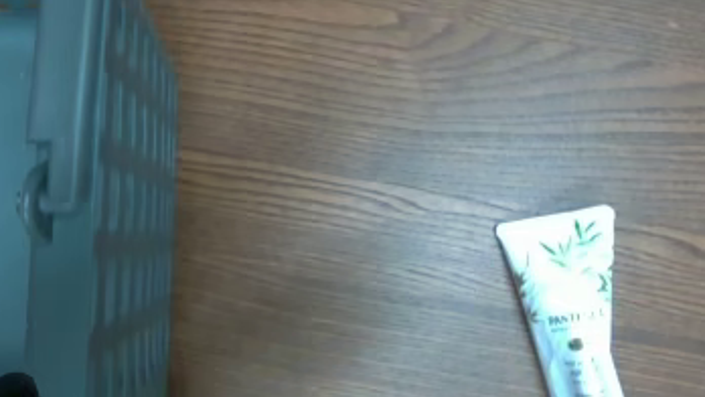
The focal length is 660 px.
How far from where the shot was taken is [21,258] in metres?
0.443

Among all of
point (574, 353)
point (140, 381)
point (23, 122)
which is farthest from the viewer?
point (23, 122)

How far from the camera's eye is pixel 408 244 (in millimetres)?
455

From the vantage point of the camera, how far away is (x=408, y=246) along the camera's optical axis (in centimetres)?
45.5

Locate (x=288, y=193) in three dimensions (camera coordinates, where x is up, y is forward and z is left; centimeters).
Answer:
(0.4, 45.6, 4.3)

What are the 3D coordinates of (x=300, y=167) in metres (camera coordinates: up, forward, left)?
(0.022, 0.457, 0.035)

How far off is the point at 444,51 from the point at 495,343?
207mm

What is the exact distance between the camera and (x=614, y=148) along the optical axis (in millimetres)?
460

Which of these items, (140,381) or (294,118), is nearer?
(140,381)

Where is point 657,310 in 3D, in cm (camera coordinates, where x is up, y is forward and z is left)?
(-7.9, 45.5, -21.5)

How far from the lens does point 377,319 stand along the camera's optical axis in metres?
0.452

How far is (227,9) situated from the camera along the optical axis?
461 mm

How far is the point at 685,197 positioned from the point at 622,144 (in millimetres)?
59

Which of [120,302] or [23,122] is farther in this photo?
[23,122]

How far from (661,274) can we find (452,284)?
14.9 cm

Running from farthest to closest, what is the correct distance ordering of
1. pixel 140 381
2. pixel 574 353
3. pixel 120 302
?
1. pixel 574 353
2. pixel 140 381
3. pixel 120 302

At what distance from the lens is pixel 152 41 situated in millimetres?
334

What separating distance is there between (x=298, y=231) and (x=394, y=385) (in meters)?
0.123

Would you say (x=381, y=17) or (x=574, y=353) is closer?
(x=574, y=353)

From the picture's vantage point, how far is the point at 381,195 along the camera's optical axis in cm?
45.7

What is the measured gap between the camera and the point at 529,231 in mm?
440

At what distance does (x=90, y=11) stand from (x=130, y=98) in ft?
0.376

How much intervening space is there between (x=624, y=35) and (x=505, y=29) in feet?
0.289
